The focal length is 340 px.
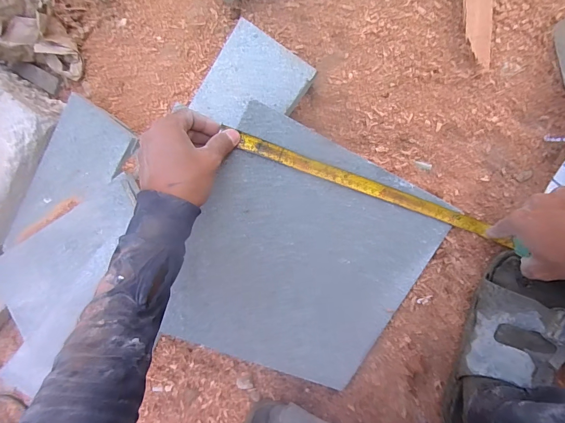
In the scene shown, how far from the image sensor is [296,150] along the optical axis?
0.375 m

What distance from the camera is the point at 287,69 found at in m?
0.401

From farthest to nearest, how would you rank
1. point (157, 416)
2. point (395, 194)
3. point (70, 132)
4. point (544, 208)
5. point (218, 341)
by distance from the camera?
1. point (157, 416)
2. point (70, 132)
3. point (218, 341)
4. point (395, 194)
5. point (544, 208)

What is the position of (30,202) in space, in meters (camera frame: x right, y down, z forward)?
(-0.403, -0.015, 0.542)

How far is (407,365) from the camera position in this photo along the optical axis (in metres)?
0.472

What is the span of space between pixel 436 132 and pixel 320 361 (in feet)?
1.147

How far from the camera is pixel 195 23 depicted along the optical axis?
1.636ft

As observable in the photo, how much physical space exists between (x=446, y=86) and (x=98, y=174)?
1.624 ft

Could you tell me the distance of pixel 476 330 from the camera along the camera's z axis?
409 millimetres

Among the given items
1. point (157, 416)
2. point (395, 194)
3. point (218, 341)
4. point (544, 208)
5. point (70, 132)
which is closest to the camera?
point (544, 208)

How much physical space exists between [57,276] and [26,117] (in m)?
0.241

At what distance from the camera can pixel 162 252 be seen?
0.266m

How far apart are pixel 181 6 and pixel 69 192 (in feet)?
1.086

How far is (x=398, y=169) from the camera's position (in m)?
0.453

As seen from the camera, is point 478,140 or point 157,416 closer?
point 478,140

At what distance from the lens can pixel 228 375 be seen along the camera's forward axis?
0.547 m

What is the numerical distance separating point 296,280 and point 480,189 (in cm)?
26.2

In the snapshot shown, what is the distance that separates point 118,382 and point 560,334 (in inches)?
17.55

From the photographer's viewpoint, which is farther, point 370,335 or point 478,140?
point 370,335

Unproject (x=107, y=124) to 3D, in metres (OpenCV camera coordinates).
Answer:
(-0.254, -0.126, 0.493)

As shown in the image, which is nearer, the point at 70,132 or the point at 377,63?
the point at 377,63

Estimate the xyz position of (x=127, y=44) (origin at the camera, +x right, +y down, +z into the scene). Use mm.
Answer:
(-256, -274, 559)

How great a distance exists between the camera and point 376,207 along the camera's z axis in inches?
16.03
